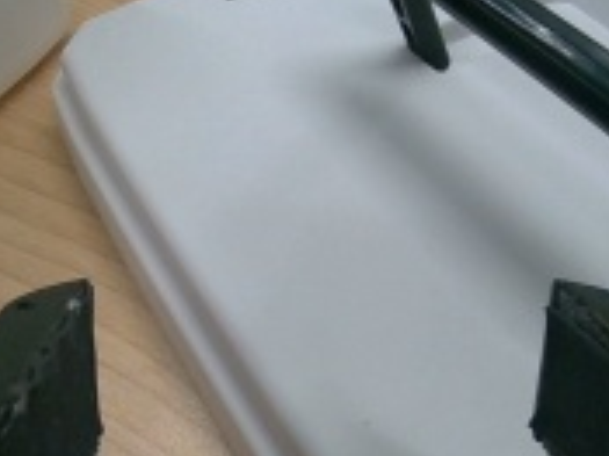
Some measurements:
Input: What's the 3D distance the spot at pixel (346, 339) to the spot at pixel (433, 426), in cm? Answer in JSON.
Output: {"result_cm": 2.3}
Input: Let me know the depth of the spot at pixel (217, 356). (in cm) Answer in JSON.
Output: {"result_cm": 15.3}
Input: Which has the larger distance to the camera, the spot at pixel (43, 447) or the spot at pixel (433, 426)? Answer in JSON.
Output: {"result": "spot at pixel (433, 426)"}
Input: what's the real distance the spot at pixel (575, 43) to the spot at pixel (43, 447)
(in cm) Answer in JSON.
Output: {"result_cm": 11.0}
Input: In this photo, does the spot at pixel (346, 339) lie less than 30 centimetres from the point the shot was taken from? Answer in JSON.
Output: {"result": true}
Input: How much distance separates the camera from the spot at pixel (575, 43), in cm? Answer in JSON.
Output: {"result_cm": 13.6}
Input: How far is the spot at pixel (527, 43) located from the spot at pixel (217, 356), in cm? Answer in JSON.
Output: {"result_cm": 8.4}
